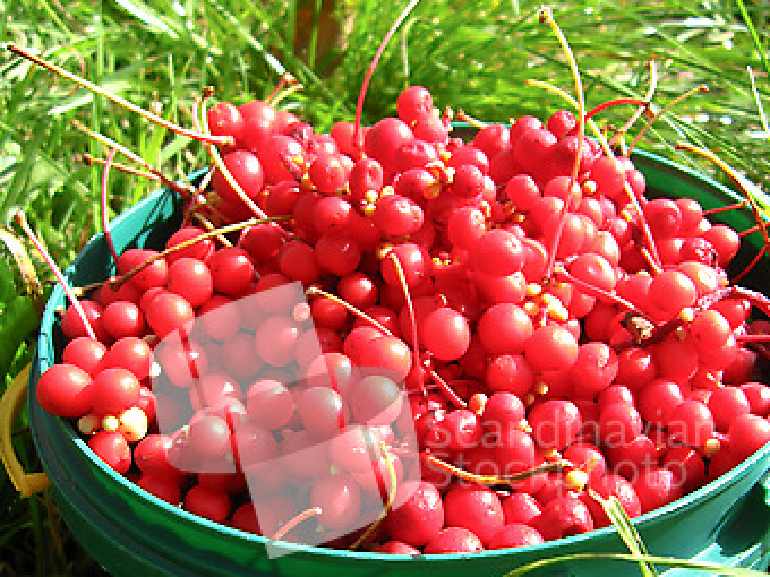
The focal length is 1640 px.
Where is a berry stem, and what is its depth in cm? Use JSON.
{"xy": [112, 96], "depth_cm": 41.2}
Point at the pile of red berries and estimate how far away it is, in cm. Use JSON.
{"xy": [417, 338], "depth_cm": 41.3}
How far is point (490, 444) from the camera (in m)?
0.403
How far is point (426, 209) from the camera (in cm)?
42.8
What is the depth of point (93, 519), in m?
0.401
